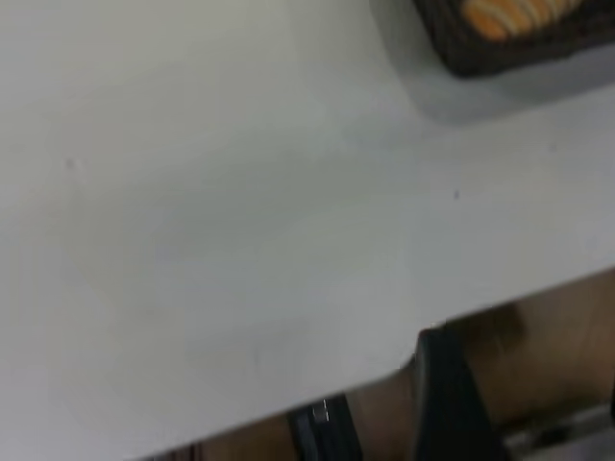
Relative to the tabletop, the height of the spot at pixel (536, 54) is 7.4 cm.
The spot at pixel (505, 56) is 8.0 cm above the tabletop.
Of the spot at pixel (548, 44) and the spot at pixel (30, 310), the spot at pixel (548, 44) is higher.
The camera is 42.8 cm above the tabletop.
